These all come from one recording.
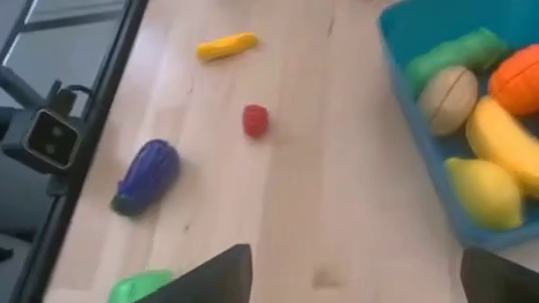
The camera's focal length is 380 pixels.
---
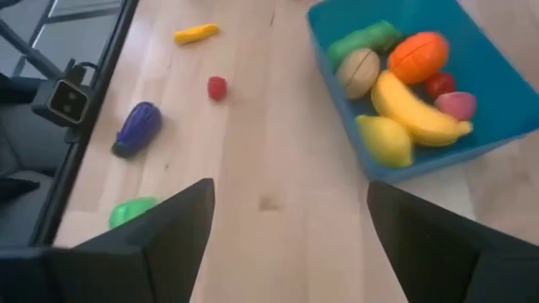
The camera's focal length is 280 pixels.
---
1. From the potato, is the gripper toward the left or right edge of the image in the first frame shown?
left
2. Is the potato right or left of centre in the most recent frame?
right
